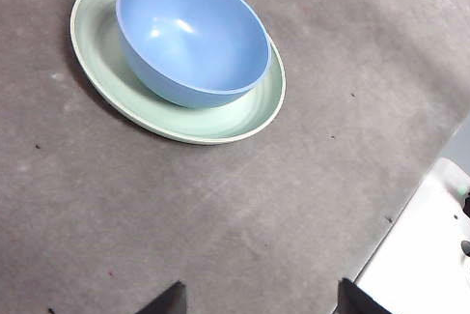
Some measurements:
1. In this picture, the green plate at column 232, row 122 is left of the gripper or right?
left
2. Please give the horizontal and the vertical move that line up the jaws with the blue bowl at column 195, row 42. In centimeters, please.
left 7.0 centimeters and up 5.3 centimeters
